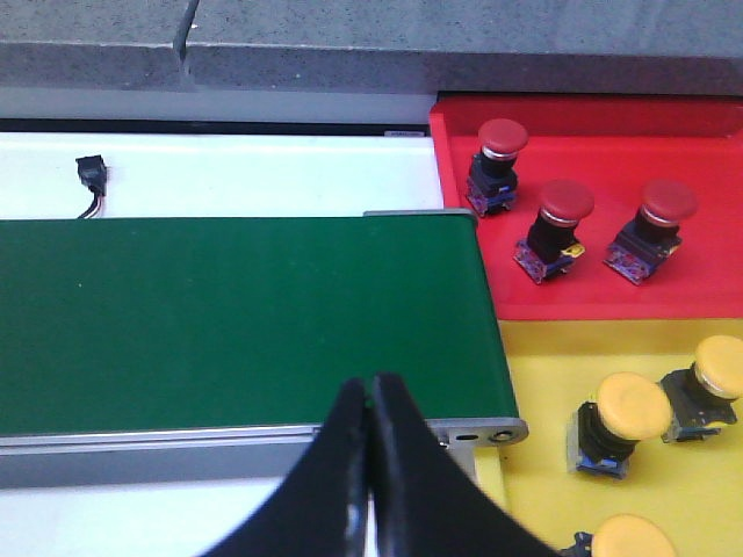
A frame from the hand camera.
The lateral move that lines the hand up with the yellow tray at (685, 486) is 7.4 in right.
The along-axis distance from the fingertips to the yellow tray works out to 7.2 in.
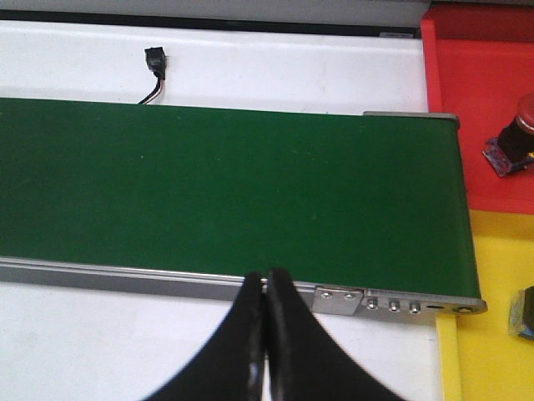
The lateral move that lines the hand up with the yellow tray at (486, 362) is 6.5 in right.
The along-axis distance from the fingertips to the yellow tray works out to 6.0 in.
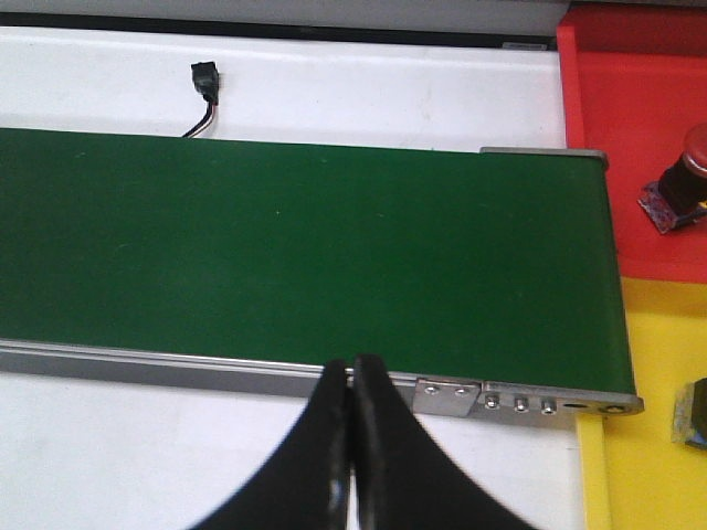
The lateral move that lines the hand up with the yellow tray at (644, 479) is 6.5 in right.
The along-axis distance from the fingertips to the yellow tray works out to 6.0 in.
